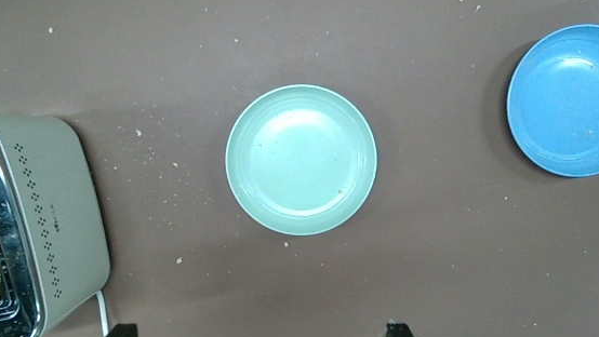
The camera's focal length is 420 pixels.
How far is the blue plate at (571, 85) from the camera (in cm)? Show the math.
True size ≈ 19.7 cm
Edge pixels: (569, 26), (569, 176)
Apparent size = 176 − 26 = 150 px
Distance = focal length × true size / apparent size = 420 × 19.7 / 150 = 55.2 cm
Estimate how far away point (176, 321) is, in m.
0.597
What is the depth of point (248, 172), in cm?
56.8
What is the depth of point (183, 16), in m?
0.555
